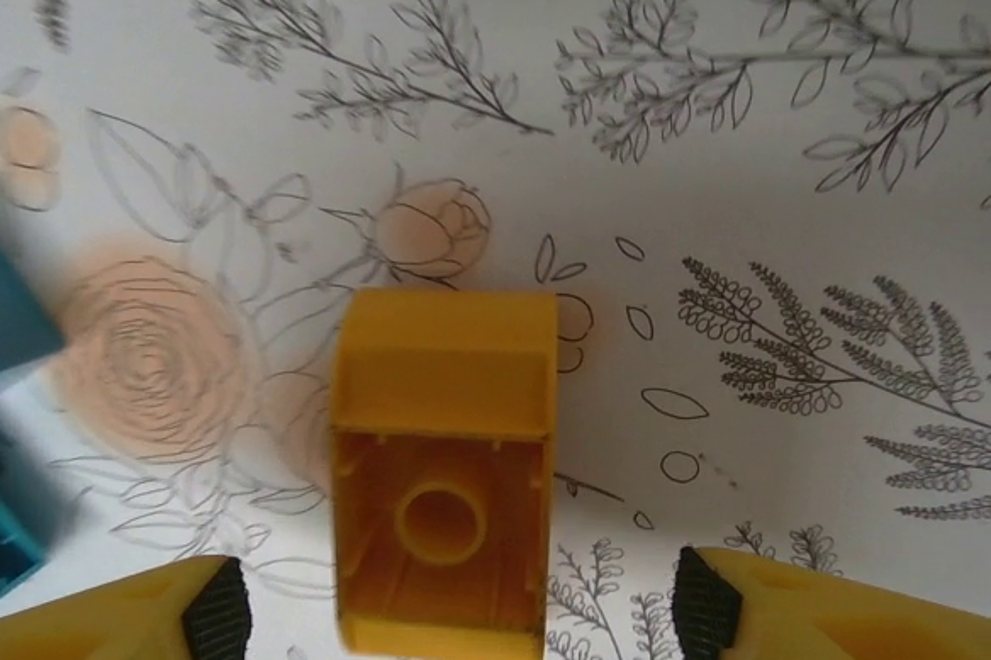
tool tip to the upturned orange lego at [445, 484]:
0.5 in
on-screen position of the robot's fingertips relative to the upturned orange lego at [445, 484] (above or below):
below
